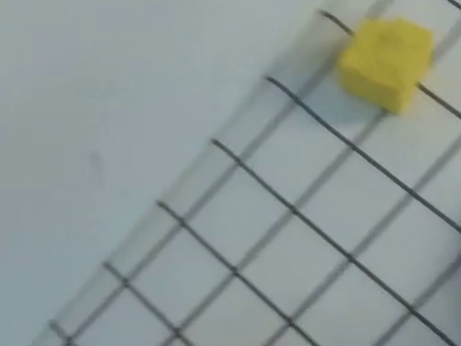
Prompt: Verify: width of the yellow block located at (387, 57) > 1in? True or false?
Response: true

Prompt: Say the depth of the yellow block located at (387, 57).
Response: Its depth is about 47.9cm.

